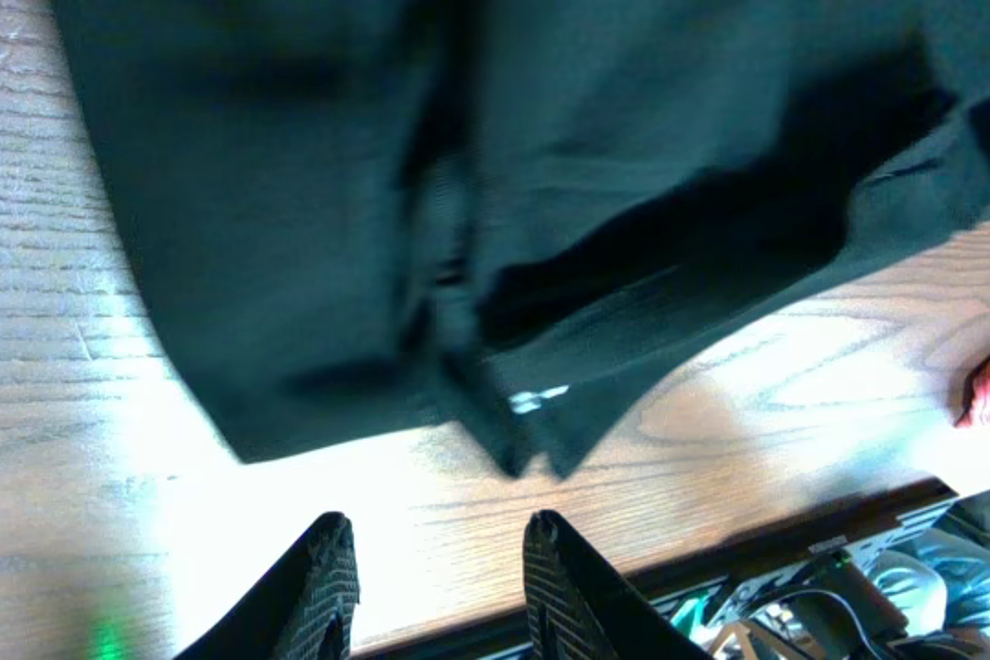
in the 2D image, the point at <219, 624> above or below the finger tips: below
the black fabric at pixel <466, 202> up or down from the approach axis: up
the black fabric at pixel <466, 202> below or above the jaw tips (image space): above
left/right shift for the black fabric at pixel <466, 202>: right: 0.008 meters
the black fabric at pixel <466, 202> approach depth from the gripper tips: 0.101 meters
